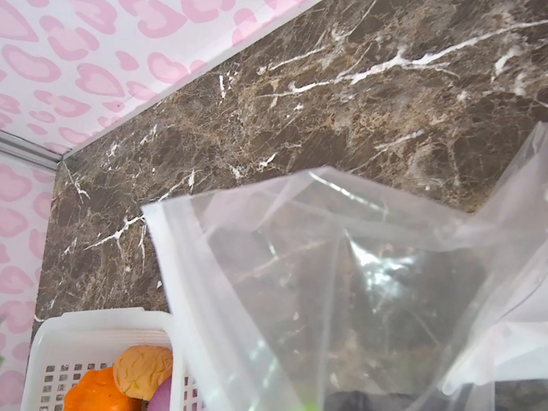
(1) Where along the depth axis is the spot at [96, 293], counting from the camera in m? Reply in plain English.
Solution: Maybe 0.576 metres.
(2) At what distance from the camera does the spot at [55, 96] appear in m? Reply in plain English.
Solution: Close to 0.669 metres.
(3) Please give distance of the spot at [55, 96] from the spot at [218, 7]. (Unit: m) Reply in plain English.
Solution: 0.353 metres
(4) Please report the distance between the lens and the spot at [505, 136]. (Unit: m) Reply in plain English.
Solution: The depth is 0.265 metres.
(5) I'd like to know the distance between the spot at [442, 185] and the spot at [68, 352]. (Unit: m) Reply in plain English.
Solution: ~0.462 metres
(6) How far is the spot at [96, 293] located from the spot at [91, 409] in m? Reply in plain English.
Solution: Around 0.220 metres, point to point.
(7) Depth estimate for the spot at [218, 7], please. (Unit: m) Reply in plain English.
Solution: I'd say 0.505 metres.
